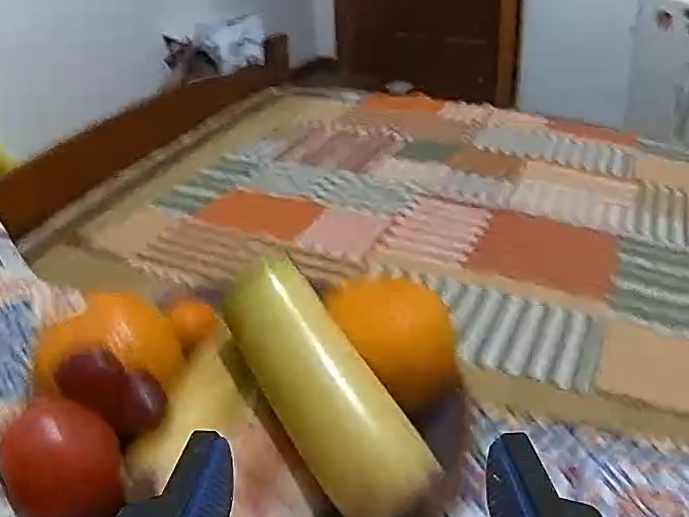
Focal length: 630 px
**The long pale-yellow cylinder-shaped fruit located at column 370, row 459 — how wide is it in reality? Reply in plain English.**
I'd estimate 35 millimeters.

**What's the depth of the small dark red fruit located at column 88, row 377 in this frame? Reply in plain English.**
That's 205 millimeters.

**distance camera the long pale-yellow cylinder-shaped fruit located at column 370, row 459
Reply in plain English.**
I'd estimate 190 millimeters.

